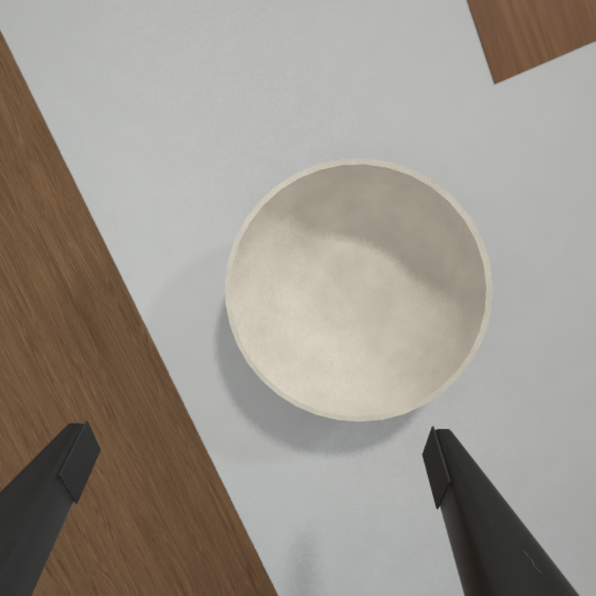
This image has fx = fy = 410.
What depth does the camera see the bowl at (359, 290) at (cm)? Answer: 25.7 cm
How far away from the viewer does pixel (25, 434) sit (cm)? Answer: 136.8 cm
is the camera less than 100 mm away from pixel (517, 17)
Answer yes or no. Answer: no
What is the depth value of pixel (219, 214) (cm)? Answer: 27.0 cm
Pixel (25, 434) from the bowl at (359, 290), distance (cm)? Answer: 153.1 cm
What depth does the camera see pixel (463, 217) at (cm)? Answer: 20.3 cm
